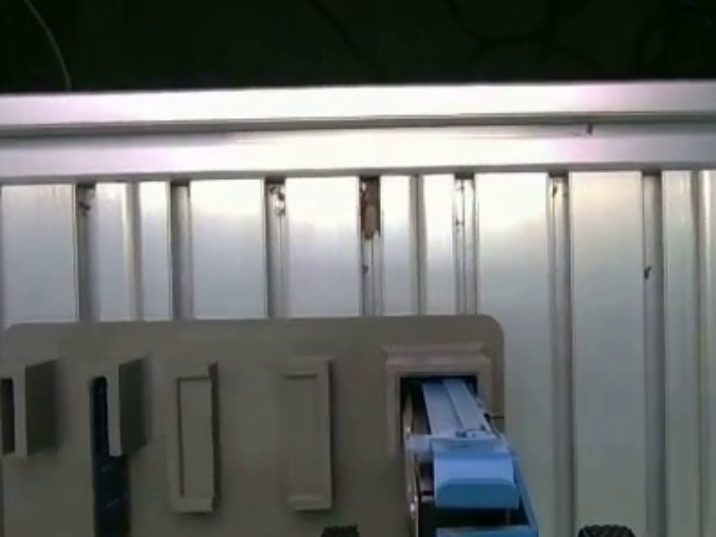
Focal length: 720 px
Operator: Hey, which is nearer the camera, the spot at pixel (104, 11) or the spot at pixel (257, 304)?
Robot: the spot at pixel (257, 304)
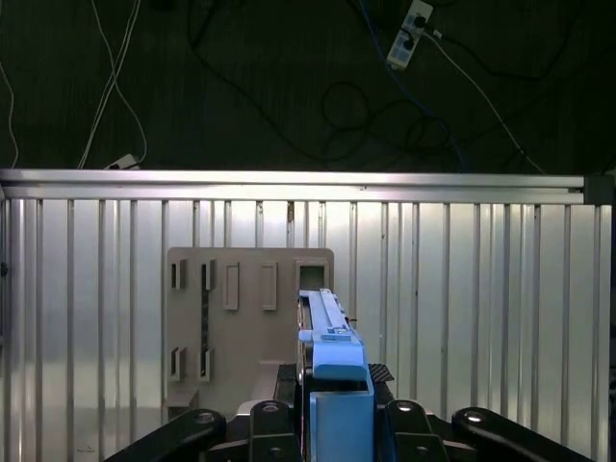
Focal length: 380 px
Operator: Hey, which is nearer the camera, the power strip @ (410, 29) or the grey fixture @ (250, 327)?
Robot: the grey fixture
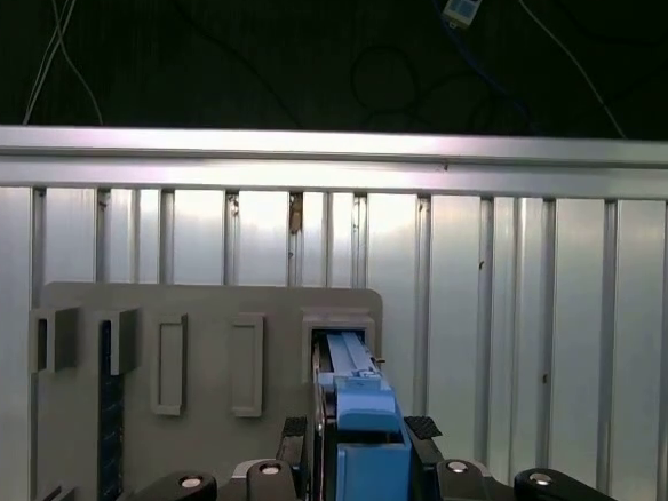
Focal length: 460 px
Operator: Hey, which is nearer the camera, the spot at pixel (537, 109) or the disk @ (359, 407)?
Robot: the disk @ (359, 407)
